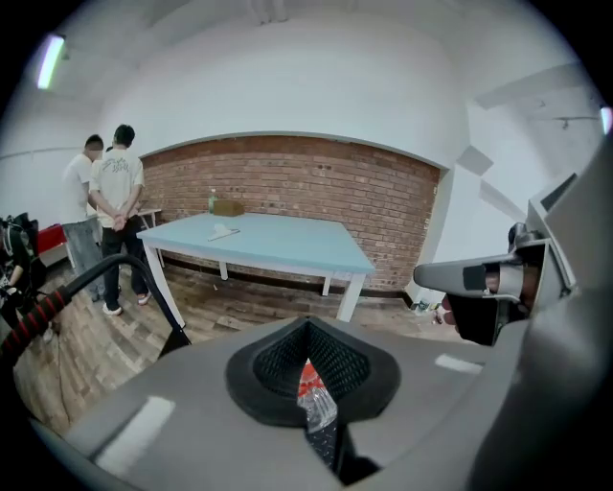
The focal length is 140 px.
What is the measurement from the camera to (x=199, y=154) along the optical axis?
3.588 feet

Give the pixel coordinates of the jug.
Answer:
[308, 385]

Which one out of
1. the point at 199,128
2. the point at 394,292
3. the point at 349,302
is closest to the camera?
the point at 349,302

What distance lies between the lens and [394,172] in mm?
1051

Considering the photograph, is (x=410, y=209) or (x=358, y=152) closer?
(x=358, y=152)

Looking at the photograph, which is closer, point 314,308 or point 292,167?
point 292,167

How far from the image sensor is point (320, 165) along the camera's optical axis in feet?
3.565

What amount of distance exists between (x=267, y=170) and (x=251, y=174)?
5.99 inches

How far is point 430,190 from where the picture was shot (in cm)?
106.4

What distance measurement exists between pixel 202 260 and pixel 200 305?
1.978ft

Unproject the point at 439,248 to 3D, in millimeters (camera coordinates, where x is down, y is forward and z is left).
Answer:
(40, 1042, -1204)

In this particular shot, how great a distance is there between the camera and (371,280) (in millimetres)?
1395

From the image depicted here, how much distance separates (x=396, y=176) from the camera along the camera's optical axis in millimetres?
1063

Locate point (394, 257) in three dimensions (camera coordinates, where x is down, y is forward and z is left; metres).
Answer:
(0.129, 1.298, -0.865)

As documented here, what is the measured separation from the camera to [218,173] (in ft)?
3.770

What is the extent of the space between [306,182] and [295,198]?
0.155m

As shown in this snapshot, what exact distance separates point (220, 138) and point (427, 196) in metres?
1.972

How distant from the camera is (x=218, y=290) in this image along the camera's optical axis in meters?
1.282
